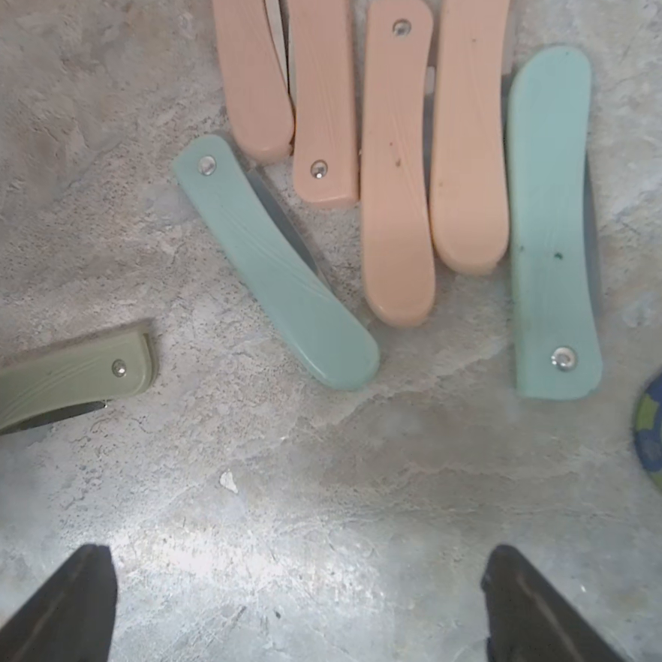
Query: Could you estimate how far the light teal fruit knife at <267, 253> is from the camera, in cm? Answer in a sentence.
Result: Its depth is about 16.8 centimeters.
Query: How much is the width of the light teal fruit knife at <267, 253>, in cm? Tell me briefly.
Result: roughly 2.3 centimeters
